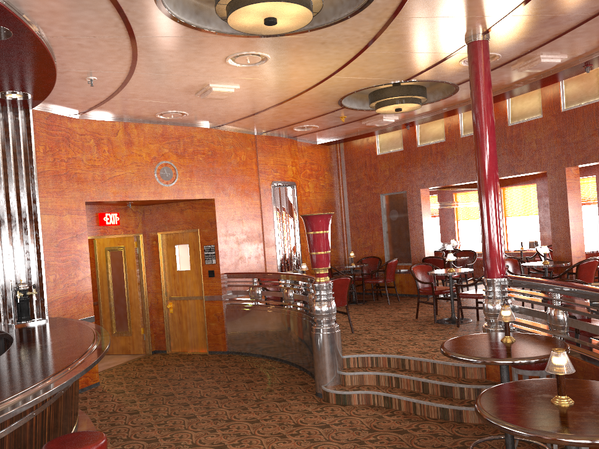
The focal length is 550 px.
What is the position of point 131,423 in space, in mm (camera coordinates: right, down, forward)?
(-1729, 2055, 5648)

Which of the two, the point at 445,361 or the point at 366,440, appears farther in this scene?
the point at 445,361

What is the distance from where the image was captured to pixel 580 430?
2.21 metres

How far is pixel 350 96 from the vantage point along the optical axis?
26.5 ft

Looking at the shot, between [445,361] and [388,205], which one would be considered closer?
[445,361]

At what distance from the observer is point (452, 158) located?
9.67 meters

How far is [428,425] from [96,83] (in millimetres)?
4854

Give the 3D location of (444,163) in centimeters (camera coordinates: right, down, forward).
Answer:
(260, -108, 981)

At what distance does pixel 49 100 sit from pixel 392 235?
6720 millimetres

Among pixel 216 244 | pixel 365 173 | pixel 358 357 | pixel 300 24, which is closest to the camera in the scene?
pixel 300 24

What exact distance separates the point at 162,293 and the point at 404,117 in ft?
16.3

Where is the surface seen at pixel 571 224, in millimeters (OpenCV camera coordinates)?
(3857, 0, 7732)

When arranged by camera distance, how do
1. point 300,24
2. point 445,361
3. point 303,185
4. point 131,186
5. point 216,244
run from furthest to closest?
point 303,185
point 216,244
point 131,186
point 445,361
point 300,24

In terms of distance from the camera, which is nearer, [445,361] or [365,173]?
[445,361]

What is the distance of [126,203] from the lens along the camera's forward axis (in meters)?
8.22

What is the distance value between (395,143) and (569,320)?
22.2ft

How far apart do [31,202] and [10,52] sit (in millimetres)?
2344

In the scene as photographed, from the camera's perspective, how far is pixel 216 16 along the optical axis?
4682 mm

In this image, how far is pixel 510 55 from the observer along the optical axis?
605 centimetres

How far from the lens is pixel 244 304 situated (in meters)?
8.43

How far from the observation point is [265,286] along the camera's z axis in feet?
26.5

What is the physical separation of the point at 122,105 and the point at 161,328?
150 inches

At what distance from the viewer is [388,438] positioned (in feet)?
15.4
